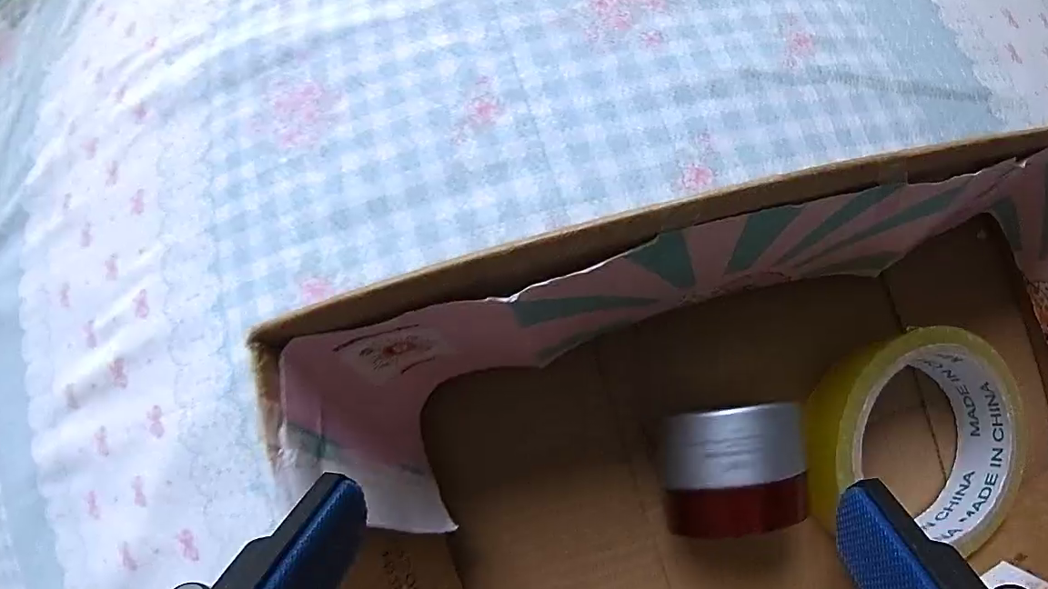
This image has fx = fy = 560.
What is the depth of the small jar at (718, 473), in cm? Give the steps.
True span ≈ 4.8 cm
Edge pixels: (661, 480), (805, 463)
Apparent span = √((805 - 661)² + (480 - 463)²) = 145 px
Depth = focal length × true span / apparent span = 560 × 4.8 / 145 = 18.5 cm
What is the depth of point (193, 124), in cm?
22.8
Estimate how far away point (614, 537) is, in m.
0.203
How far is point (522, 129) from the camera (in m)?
0.233
